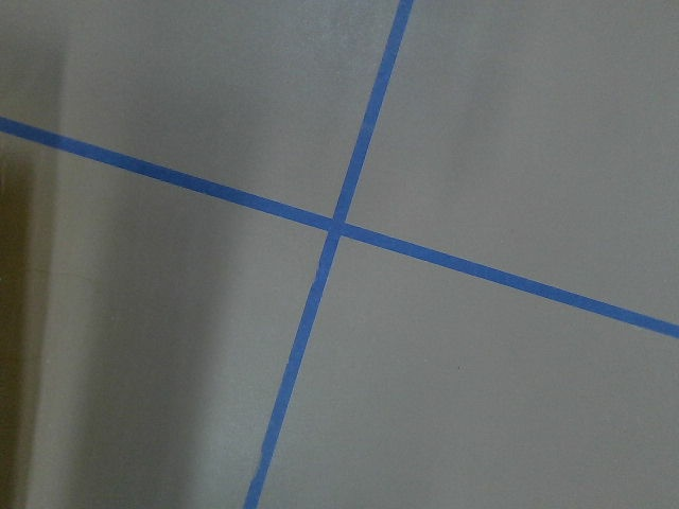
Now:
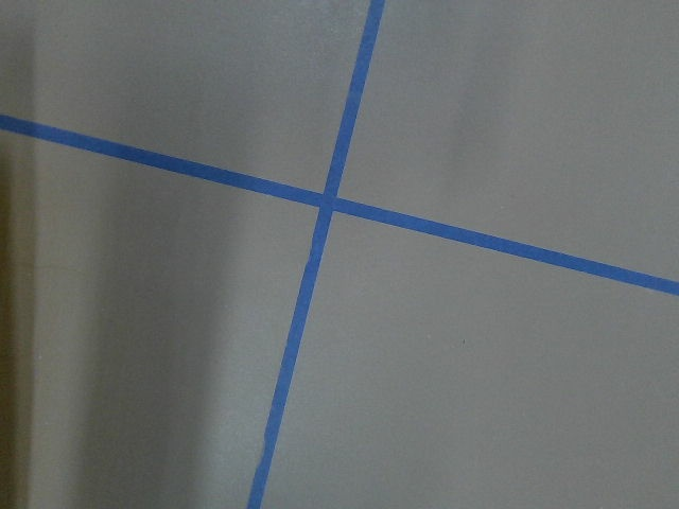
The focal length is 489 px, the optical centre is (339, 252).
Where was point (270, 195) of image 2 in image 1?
[281, 217]
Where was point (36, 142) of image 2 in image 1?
[60, 154]
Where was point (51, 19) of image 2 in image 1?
[82, 37]
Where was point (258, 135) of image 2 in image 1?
[273, 159]
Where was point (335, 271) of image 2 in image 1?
[339, 293]
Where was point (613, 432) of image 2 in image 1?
[596, 461]
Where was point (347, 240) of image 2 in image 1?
[352, 263]
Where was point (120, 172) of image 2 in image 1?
[138, 187]
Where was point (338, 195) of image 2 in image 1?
[347, 221]
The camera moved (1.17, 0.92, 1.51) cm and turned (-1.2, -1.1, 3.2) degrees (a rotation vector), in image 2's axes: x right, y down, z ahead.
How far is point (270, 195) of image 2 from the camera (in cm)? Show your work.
Match in image 1: (281, 217)
Lens distortion: small
Without the rotation = (281, 217) rotated by (1.2, 1.1, -3.2) degrees = (288, 210)
Shift in x = 288 − 270 = 18 px
Pixels from centre = 288 − 339 = -51 px
Depth = (focal length × move right − pixels from centre × move ahead) ÷ shift = (489 × 1.17 − (-51) × 1.51) ÷ 18 = (572.13 − (-77.01)) ÷ 18 = 649.14 ÷ 18 = 36.1 cm
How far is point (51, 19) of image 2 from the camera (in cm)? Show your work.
Match in image 1: (82, 37)
Lens distortion: small
Without the rotation = (82, 37) rotated by (1.2, 1.1, -3.2) degrees = (80, 41)
Shift in x = 80 − 51 = 29 px
Pixels from centre = 80 − 339 = -259 px
Depth = (focal length × move right − pixels from centre × move ahead) ÷ shift = (489 × 1.17 − (-259) × 1.51) ÷ 29 = (572.13 − (-391.09)) ÷ 29 = 963.22 ÷ 29 = 33.2 cm
